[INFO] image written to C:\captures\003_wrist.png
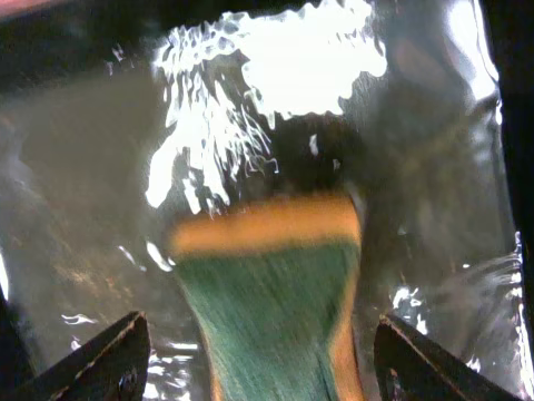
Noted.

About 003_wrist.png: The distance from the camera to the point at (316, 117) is 11.0 centimeters.
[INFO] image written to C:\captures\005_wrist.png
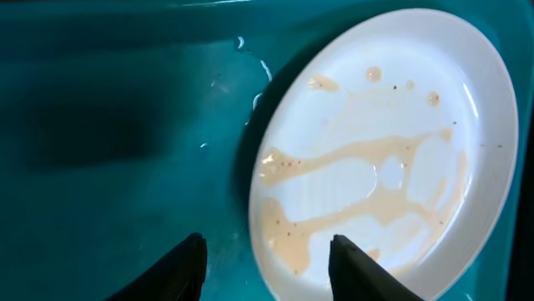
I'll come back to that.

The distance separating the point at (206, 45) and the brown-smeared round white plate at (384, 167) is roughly 12.3 centimeters.
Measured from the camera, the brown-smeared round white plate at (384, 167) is 16.6 centimeters away.
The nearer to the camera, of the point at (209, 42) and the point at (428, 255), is the point at (209, 42).
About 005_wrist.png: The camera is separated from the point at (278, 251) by 15.4 centimeters.
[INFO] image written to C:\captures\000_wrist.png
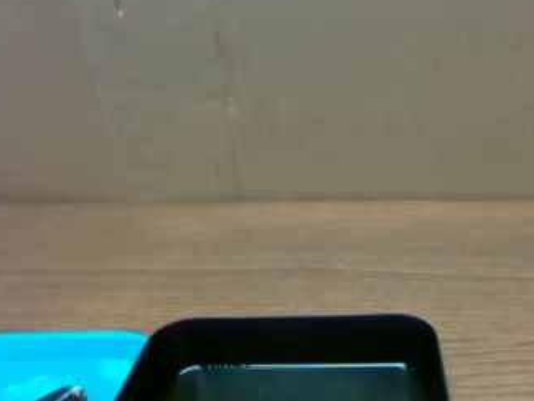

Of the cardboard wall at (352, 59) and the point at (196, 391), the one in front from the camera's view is the point at (196, 391).
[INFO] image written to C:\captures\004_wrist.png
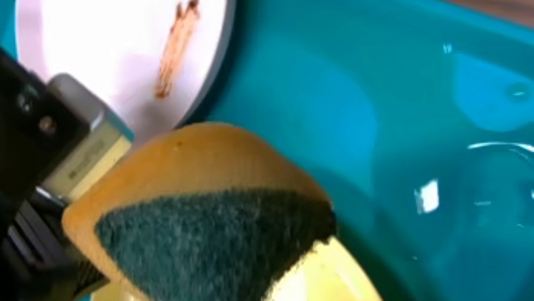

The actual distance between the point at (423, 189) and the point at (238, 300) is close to 16.0 centimeters.
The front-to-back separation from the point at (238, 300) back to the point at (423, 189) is 14.5 centimeters.
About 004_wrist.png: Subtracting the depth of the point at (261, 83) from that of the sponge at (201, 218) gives -18.5 centimeters.
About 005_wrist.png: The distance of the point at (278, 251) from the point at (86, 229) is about 9.7 centimeters.
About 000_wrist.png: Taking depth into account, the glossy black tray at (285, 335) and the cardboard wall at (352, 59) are 32.0 centimeters apart.
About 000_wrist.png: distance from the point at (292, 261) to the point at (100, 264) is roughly 19.1 centimeters
